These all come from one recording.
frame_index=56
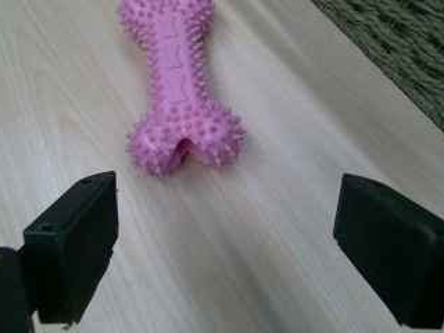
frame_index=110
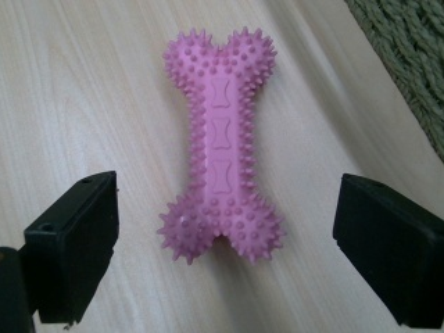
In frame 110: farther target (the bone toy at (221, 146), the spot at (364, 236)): The bone toy at (221, 146).
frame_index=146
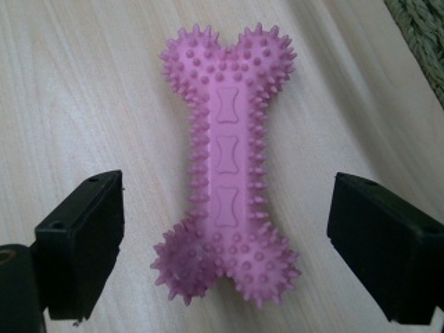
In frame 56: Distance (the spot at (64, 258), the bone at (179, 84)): 10.7 centimeters.
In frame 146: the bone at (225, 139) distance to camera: 12.1 centimeters.
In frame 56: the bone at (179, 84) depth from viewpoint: 15.0 centimeters.
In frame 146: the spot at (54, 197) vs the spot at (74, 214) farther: The spot at (54, 197).
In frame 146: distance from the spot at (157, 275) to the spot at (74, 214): 8.3 centimeters.
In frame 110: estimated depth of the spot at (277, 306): 15.4 centimeters.
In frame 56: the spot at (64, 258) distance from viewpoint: 6.2 centimeters.
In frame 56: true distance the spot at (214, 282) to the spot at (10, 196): 12.4 centimeters.
